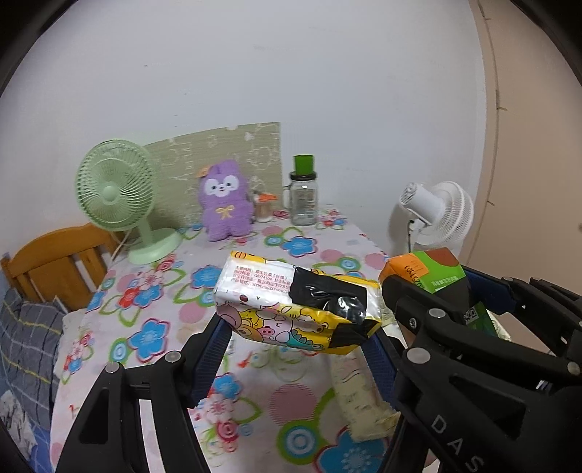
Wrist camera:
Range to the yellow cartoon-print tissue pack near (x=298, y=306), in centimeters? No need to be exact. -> 9 cm
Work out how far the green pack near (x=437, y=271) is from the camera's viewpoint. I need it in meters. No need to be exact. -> 0.10 m
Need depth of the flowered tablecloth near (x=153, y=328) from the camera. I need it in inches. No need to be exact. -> 13 in
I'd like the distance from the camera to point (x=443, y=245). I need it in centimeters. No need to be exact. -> 63 cm
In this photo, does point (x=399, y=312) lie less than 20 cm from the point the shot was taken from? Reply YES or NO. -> YES
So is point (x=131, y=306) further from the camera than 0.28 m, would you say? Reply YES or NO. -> YES
